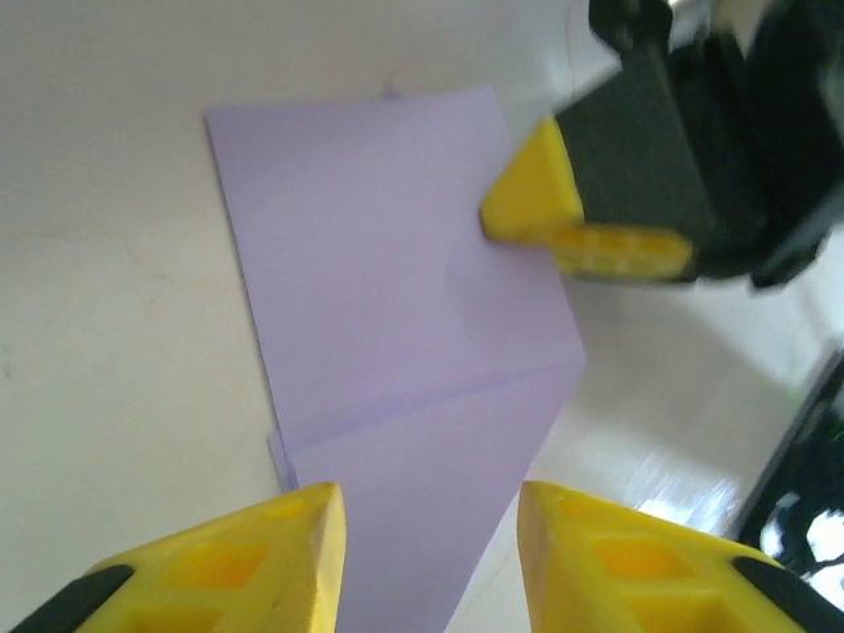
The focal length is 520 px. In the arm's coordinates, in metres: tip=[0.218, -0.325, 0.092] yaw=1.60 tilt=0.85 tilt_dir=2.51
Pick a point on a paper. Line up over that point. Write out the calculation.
Paper: at (384, 292)
Going straight down, the gripper lands at: (285, 472)
Gap right in the picture ≈ 0.031 m
Gap up in the picture ≈ 0.058 m
Picture right, in the arm's axes = (cos(yaw), sin(yaw)) = (cos(1.60), sin(1.60)) = (-0.029, 1.000)
Picture up, in the arm's axes = (-sin(yaw), cos(yaw)) = (-1.000, -0.029)
Move = gap right · picture right + gap up · picture up = 0.031 · (-0.029, 1.000) + 0.058 · (-1.000, -0.029) = (-0.059, 0.029) m
Target = tip + move = (0.218, -0.325) + (-0.059, 0.029) = (0.159, -0.296) m
Length of the move = √((-0.059)² + 0.029²) = 0.066 m
Lined up to begin with (within 0.02 m)? 0.066 ≥ 0.02, so no
